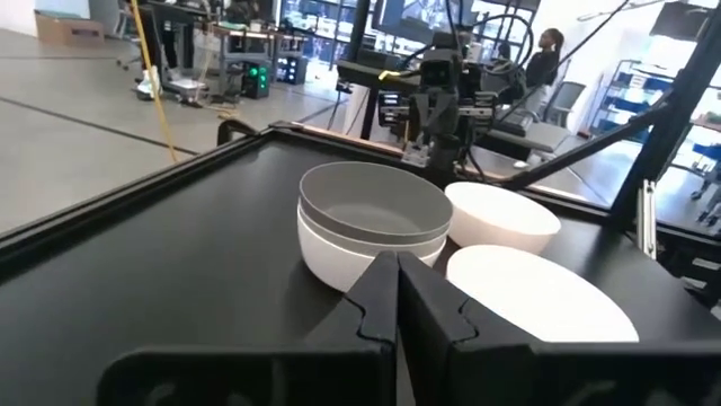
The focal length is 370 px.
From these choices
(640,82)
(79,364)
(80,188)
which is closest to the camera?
(79,364)

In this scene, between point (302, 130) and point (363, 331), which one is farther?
point (302, 130)

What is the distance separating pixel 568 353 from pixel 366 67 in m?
1.363

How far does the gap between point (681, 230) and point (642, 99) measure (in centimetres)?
444.3

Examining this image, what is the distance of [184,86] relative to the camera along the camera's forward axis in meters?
4.414

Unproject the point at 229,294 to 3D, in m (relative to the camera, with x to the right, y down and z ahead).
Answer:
(-0.122, 0.081, 0.332)

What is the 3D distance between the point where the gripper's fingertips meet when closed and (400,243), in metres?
0.228

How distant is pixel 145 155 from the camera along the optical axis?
2.832 metres

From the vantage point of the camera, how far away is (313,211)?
339mm

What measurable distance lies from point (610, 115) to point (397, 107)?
4.733 meters

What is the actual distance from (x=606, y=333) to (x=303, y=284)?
0.284 m

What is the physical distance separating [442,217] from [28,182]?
2.727 metres

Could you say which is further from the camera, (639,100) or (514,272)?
(639,100)

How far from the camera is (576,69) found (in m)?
4.464

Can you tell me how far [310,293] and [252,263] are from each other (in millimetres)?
72

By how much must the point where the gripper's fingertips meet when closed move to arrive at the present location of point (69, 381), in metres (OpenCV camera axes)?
(-0.199, 0.093, 0.122)

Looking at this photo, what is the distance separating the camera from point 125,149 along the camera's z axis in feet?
9.374

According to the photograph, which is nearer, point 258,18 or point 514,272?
point 514,272

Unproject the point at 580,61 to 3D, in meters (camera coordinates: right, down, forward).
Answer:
(2.655, -1.772, 4.410)

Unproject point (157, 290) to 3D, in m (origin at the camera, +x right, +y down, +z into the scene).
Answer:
(-0.181, 0.074, 0.318)

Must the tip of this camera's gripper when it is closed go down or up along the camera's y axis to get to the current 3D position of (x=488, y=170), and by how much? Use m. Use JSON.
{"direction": "up", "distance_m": 0.098}

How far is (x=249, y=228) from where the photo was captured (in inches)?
17.26

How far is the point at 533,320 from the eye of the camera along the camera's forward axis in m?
0.374

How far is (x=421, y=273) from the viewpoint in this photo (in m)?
0.087

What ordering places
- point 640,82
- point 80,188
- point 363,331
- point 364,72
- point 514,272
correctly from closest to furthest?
point 363,331
point 514,272
point 364,72
point 80,188
point 640,82

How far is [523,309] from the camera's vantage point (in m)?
0.382

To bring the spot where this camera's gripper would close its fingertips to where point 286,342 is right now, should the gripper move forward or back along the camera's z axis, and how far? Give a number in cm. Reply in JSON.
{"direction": "forward", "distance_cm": 18.8}
